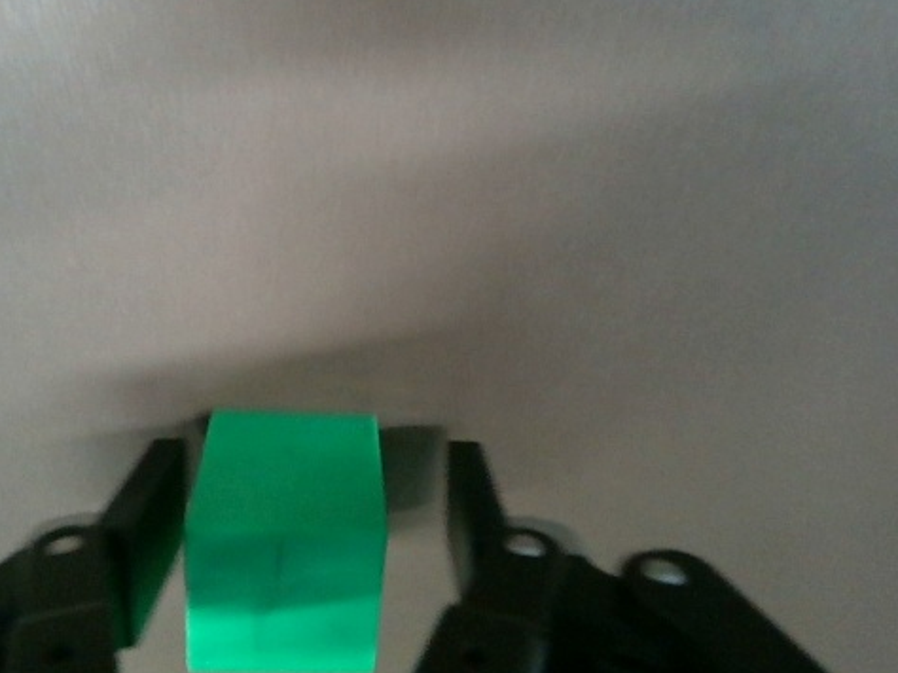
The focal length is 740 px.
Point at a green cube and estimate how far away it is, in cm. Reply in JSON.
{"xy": [283, 541], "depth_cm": 12.1}
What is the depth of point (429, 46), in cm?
12.7
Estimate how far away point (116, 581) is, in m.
0.118
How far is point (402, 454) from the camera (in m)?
0.156
